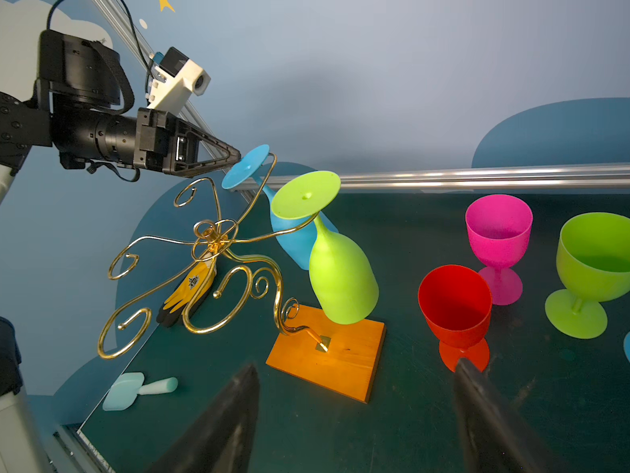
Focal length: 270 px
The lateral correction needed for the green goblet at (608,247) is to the right.
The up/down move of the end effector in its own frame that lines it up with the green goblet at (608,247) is 9cm down.
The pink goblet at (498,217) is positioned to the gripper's right.
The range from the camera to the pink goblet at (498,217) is 42cm.
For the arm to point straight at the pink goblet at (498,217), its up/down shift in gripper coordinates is 10cm down.
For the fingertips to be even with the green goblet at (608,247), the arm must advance 22cm.
